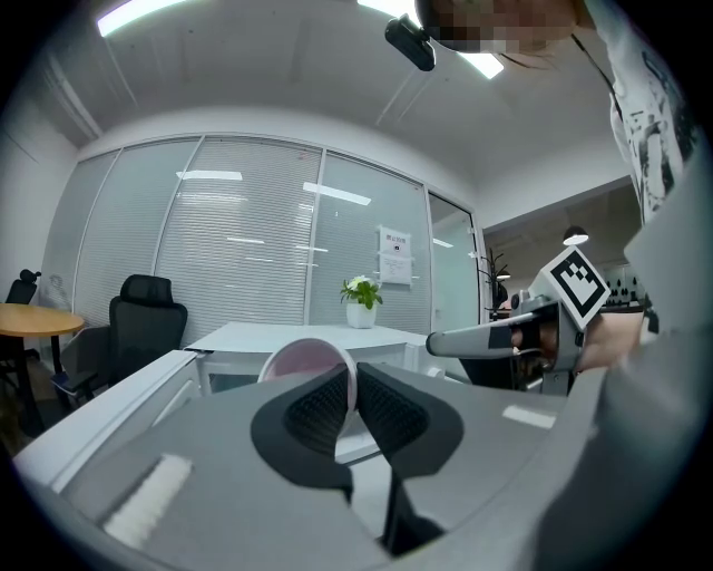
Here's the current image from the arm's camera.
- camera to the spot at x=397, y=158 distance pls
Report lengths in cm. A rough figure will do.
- 158 cm
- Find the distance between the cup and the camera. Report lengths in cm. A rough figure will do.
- 12 cm
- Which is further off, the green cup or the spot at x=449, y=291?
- This image doesn't seem to have a green cup in it.
